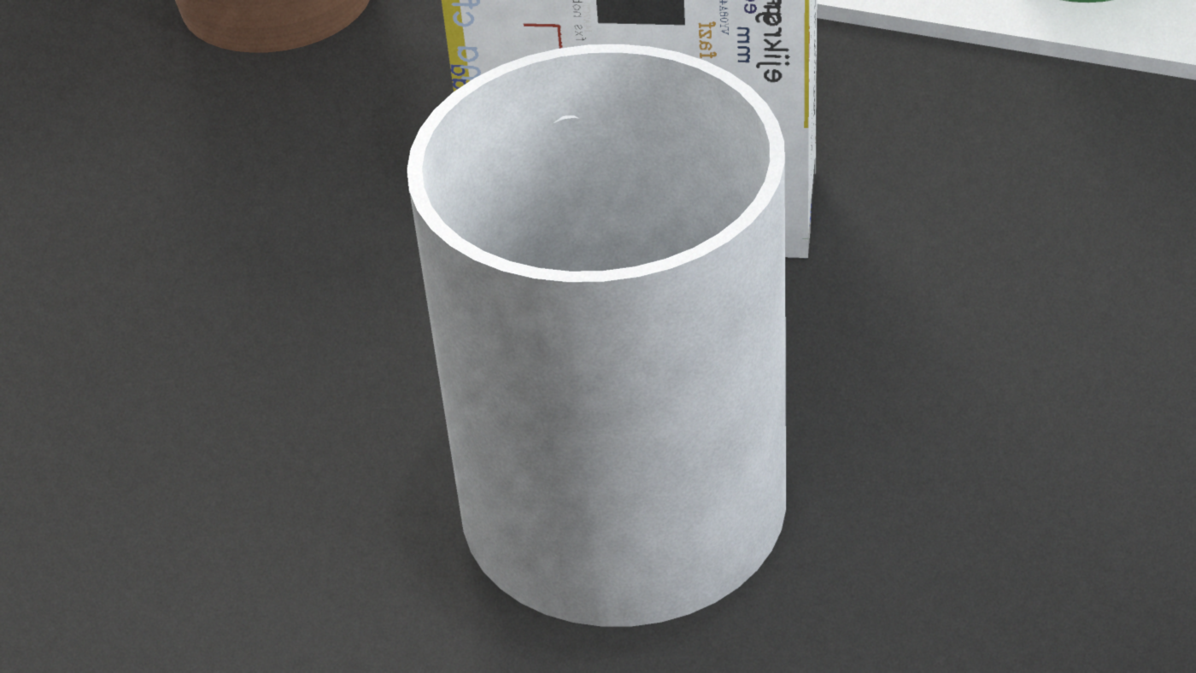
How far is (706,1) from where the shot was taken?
0.523 metres

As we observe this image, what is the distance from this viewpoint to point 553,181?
19.44 inches

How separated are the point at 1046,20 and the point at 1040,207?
0.080 metres

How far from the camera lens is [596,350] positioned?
43.0 centimetres

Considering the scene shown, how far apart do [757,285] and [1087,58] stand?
231mm

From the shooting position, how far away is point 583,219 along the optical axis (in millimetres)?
503

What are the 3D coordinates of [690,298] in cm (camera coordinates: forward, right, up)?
(42.6, 1.8, 0.8)

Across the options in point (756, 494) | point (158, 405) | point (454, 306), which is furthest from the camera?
point (158, 405)

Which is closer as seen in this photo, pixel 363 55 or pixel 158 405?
pixel 158 405

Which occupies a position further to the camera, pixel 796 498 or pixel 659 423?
pixel 796 498

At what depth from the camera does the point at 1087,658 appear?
18.68 inches

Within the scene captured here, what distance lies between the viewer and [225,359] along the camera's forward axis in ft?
1.844

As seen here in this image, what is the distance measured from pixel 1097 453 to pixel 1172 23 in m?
0.174

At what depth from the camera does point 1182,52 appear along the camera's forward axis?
62.4 centimetres

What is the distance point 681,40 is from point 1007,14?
152 mm

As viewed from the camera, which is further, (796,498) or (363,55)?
(363,55)

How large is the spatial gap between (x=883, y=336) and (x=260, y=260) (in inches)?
6.73

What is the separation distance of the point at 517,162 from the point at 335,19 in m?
0.196

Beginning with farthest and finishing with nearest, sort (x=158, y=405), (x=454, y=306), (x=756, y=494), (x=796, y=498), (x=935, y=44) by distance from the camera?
1. (x=935, y=44)
2. (x=158, y=405)
3. (x=796, y=498)
4. (x=756, y=494)
5. (x=454, y=306)

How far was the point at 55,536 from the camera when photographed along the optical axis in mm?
520

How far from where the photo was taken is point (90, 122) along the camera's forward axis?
64.1 cm

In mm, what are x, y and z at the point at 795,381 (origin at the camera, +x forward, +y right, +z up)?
(543, 50, -11)

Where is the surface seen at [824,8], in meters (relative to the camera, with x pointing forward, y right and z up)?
(0.653, 0.069, 0.099)
